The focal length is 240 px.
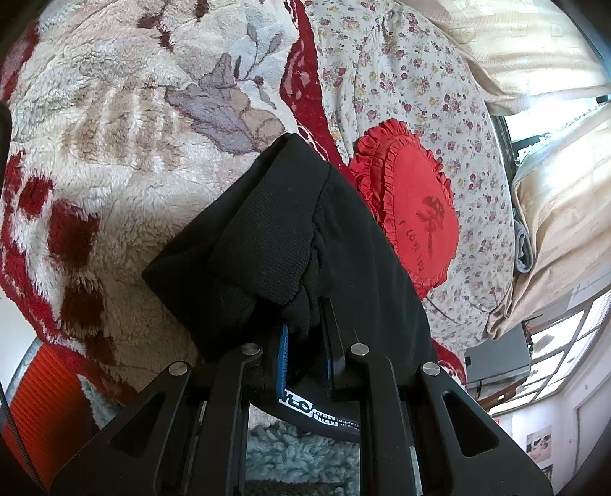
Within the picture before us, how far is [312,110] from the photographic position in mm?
335

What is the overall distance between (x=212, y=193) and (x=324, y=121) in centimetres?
32.8

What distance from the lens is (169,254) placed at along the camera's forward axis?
9.5cm

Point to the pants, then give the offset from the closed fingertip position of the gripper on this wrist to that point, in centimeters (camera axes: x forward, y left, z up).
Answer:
(283, 244), offset (-1.6, 0.9, 3.7)

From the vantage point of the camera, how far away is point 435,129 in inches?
20.64

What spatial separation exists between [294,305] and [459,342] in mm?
1130

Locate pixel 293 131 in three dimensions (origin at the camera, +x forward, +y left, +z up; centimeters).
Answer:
(25.2, 0.9, 14.0)

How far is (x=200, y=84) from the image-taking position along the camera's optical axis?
142mm

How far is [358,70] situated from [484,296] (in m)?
0.982

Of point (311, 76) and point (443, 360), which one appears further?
point (443, 360)

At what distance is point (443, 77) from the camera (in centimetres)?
44.1

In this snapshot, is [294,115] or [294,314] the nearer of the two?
[294,314]

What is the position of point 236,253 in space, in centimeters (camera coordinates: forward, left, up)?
(10.1, 2.9, -0.1)

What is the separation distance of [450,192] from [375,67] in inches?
15.71

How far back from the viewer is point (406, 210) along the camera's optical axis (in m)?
0.413

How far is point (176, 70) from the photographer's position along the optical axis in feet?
0.361

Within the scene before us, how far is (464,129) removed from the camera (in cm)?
50.6
